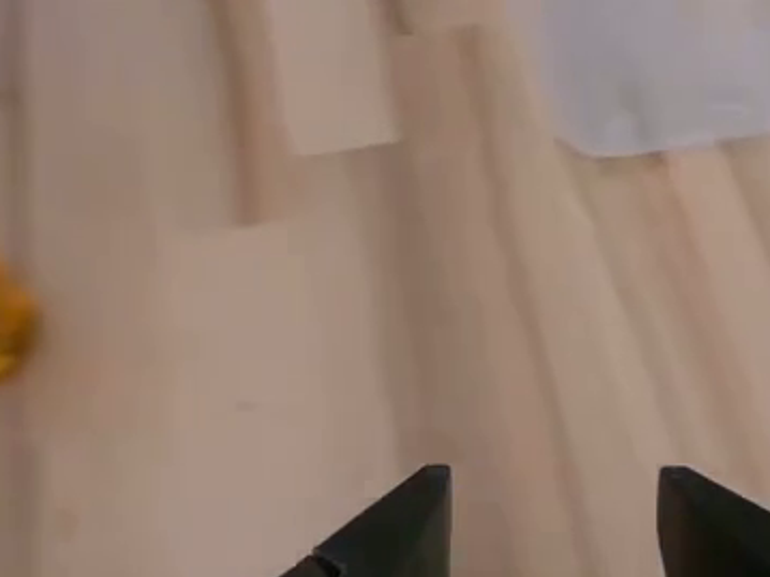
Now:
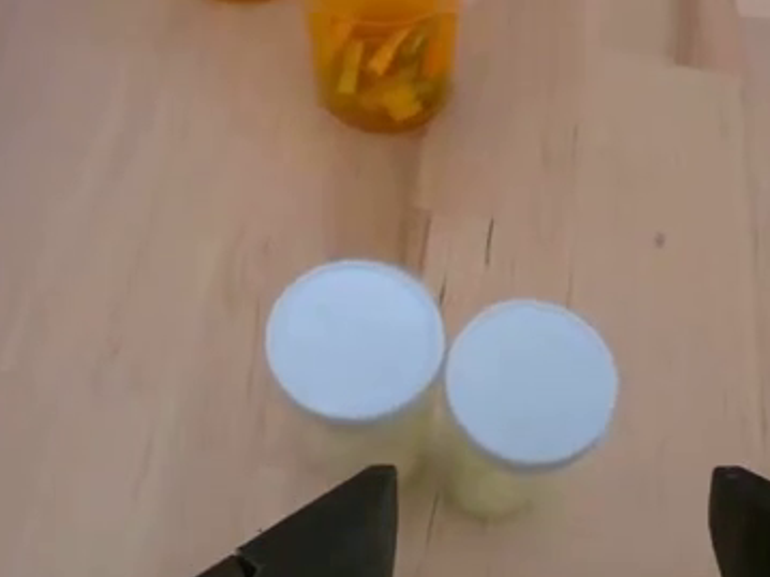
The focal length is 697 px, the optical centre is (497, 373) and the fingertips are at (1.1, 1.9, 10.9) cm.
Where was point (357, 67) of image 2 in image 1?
out of view
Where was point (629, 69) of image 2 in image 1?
[199, 246]
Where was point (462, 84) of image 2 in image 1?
[49, 322]
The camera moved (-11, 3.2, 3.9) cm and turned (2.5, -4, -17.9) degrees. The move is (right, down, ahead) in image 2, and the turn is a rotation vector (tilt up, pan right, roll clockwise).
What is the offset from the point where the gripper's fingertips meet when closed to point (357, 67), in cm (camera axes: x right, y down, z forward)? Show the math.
Match in image 1: out of view, so can't triangulate
Depth ≈ 17.4 cm
Right of the camera = (x - centre x) · depth / focal length = (357 - 497) · 17.4 / 697 = -3.5 cm
Down from the camera = (y - centre y) · depth / focal length = (67 - 373) · 17.4 / 697 = -7.6 cm
Offset = (right, down, depth) - fingertips = (-3.5, -7.6, 17.4) - (1.1, 1.9, 10.9) = (-4.6, -9.5, 6.5) cm
Between the fingers? no
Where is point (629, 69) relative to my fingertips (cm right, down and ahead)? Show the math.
Match in image 1: (199, 246)
Lens distortion: small
With the camera's turn undone = (199, 246) rotated by (-2.5, 4, 17.9) degrees = (303, 204)
Disparity in x = 303 - 629 = -326 px
Pixels from centre = 303 - 497 = -194 px
Depth = (focal length · move right - pixels from centre · move ahead) / disparity = (697 · (-11) - (-194) · 3.9) / (-326) = (-7667 - (-756.6)) / (-326) = -6910.4 / (-326) = 21.2 cm
Right of the camera = (x - centre x) · depth / focal length = (629 - 497) · 21.2 / 697 = 4.0 cm
Down from the camera = (y - centre y) · depth / focal length = (69 - 373) · 21.2 / 697 = -9.2 cm
Offset = (right, down, depth) - fingertips = (4.0, -9.2, 21.2) - (1.1, 1.9, 10.9) = (2.9, -11.1, 10.3) cm
Between the fingers? no
